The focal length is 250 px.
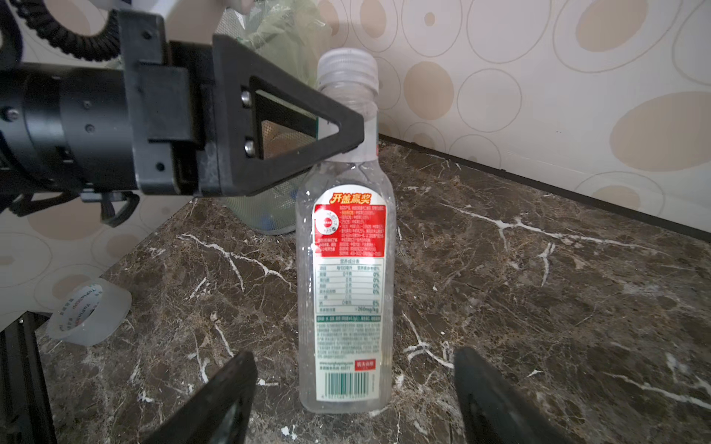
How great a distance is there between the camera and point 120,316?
0.432 metres

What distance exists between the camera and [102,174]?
0.117 m

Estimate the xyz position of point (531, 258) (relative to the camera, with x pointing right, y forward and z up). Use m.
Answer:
(0.255, 0.356, -0.052)

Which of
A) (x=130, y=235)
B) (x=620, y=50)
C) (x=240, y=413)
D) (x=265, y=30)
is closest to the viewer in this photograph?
(x=240, y=413)

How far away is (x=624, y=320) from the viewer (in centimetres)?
29.3

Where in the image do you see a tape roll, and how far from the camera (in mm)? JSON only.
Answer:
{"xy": [87, 311], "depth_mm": 435}

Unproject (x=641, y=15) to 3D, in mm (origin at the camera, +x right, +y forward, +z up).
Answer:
(314, 270, 208)

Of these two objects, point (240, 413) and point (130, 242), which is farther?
point (130, 242)

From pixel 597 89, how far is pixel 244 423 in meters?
0.495

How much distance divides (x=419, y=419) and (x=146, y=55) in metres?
0.358

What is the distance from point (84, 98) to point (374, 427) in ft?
1.147

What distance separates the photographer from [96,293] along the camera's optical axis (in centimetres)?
43.8

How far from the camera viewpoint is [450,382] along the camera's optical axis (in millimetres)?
292

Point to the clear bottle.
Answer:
(347, 287)

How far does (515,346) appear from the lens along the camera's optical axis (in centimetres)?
29.9

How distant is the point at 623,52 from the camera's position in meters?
0.296

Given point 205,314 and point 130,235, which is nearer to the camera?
point 205,314

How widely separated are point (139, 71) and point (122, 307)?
1.680 feet

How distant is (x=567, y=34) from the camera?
315 mm
